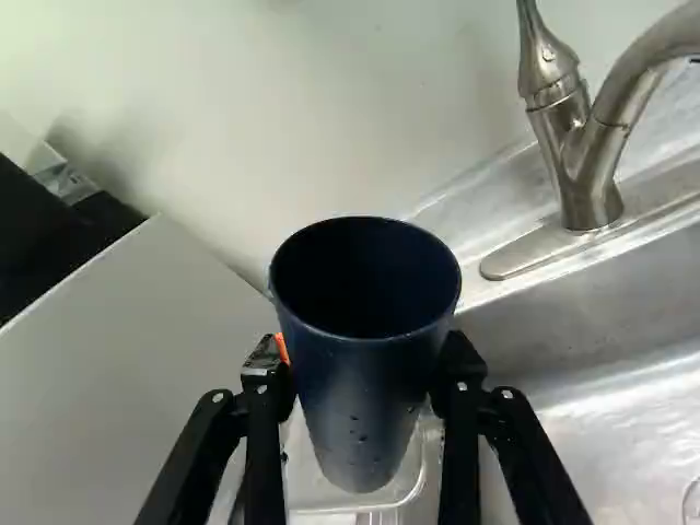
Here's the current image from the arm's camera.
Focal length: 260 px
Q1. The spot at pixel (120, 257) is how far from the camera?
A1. 12.7 inches

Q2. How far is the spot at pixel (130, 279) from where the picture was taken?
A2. 12.7 inches

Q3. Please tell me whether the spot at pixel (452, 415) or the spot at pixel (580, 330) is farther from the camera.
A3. The spot at pixel (580, 330)

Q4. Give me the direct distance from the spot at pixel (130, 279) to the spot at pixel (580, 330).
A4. 22.1 inches

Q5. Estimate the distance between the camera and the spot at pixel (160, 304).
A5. 13.3 inches

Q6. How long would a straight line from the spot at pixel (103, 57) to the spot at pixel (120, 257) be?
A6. 10.7 inches

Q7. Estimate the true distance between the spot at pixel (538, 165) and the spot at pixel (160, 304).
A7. 20.8 inches

